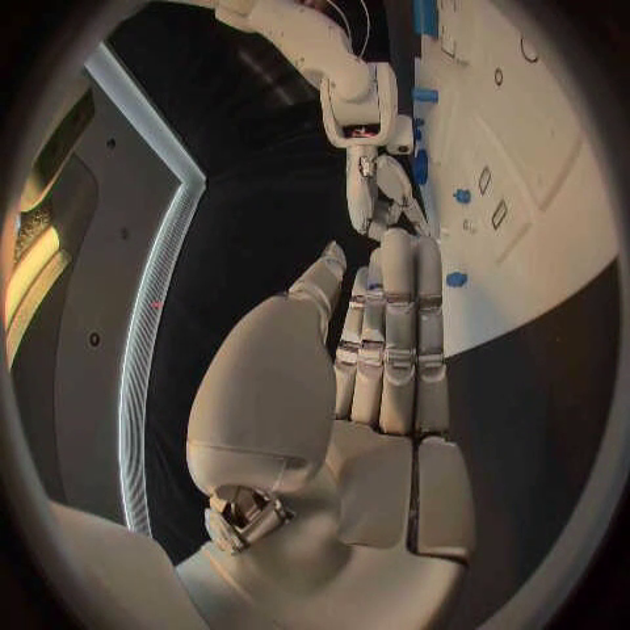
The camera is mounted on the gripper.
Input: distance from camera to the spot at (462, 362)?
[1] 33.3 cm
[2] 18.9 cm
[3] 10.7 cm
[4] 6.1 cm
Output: [2]
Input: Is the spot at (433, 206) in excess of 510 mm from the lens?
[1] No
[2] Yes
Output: [1]
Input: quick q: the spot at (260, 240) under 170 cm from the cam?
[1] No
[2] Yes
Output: [2]
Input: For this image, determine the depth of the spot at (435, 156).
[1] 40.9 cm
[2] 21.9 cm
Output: [2]
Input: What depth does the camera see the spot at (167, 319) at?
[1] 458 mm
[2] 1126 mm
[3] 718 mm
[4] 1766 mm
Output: [2]
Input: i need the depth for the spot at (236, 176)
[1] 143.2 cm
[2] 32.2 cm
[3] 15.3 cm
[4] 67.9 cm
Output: [1]
